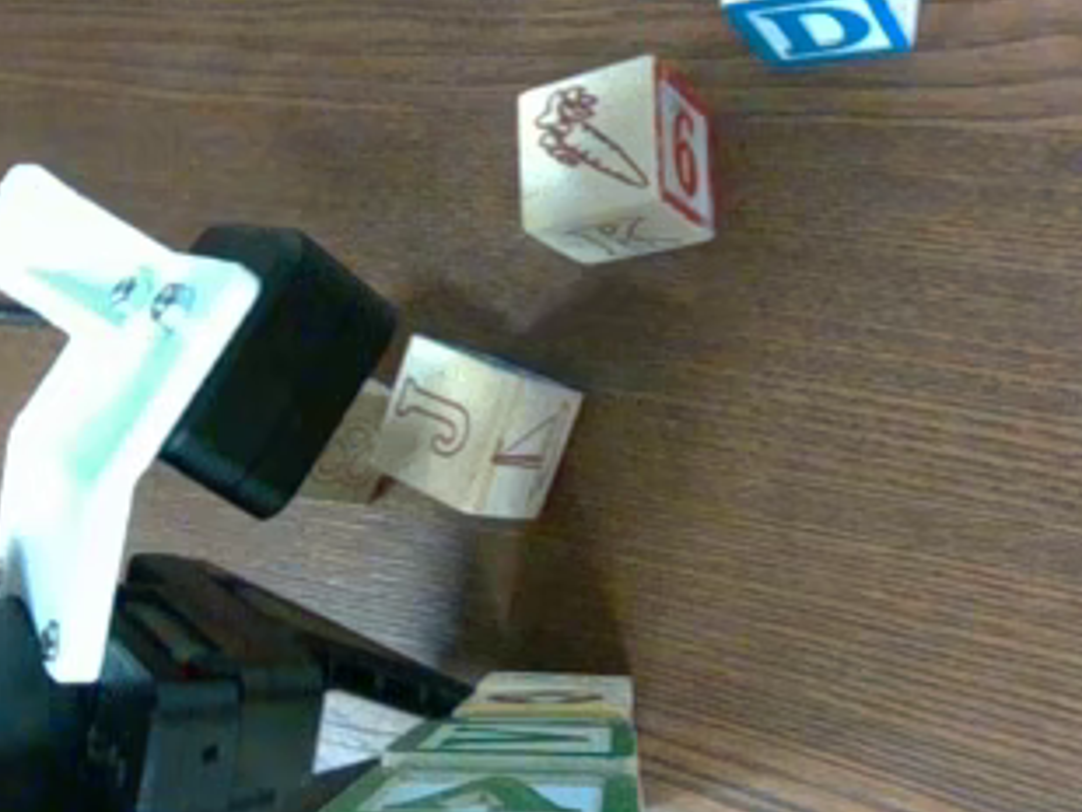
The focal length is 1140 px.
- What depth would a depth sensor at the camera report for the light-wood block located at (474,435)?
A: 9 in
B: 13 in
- A
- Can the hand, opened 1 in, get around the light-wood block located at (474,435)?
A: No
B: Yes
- A
